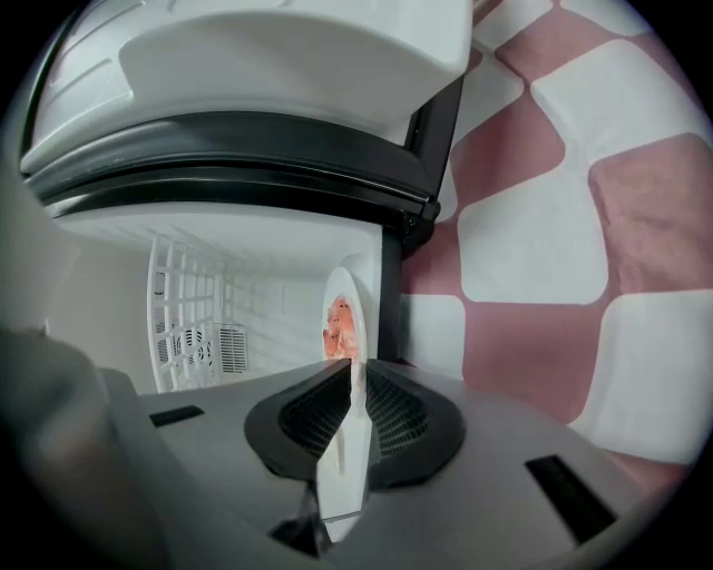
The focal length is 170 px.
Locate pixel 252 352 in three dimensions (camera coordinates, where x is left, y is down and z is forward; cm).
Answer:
(20.4, 13.9, 28.3)

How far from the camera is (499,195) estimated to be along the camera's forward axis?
0.086m

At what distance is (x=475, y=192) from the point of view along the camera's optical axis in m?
0.104

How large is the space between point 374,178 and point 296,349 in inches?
12.75

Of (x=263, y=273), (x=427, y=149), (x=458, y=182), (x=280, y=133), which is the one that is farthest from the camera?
(x=263, y=273)

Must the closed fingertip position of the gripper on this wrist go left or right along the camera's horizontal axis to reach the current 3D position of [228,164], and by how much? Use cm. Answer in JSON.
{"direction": "left", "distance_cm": 5.9}

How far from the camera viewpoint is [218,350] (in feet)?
0.838

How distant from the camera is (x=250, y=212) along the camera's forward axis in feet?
0.353

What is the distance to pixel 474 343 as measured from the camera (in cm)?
10.3

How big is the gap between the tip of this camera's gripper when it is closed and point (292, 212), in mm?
114

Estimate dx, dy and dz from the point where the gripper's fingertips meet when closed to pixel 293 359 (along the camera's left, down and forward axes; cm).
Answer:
(12.1, 10.3, 20.1)

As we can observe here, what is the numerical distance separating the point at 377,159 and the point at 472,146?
0.094m

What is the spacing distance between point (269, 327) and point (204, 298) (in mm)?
127

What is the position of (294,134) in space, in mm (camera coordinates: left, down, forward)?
(31, -72, 64)

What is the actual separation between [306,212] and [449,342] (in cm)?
15.4

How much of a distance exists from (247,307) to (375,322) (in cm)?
26.4

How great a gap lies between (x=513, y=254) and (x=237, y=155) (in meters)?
0.162

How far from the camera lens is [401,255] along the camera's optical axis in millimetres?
154

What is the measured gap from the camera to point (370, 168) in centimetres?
8.2

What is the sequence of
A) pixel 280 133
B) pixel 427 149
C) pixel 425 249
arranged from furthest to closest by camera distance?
pixel 425 249 > pixel 427 149 > pixel 280 133

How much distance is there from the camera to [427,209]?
0.357 feet

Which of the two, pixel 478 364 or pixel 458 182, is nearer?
pixel 478 364

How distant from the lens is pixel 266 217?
11.3cm

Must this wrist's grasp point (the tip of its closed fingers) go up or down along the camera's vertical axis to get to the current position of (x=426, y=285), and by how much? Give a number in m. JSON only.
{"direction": "up", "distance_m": 0.049}

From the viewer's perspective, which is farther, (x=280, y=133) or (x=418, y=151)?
(x=418, y=151)

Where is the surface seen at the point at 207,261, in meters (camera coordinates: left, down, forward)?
(0.243, -0.033, 0.220)

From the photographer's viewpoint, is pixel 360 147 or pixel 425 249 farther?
pixel 425 249
